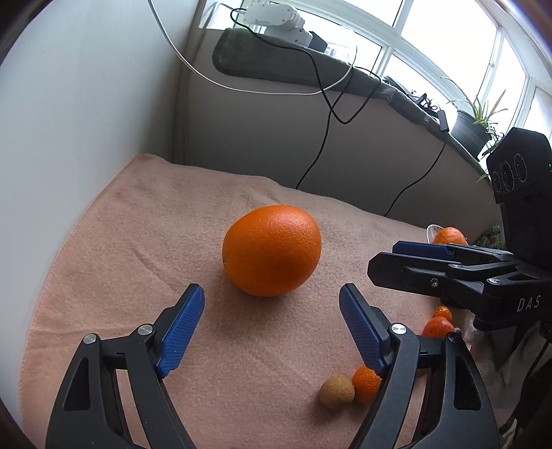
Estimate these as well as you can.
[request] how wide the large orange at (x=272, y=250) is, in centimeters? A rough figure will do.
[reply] 7 centimeters
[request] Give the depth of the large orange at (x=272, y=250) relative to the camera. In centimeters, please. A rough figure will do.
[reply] 13 centimeters
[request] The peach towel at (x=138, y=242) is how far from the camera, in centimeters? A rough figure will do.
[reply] 15 centimeters
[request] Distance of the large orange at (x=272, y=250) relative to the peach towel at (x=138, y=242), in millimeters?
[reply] 113 millimeters
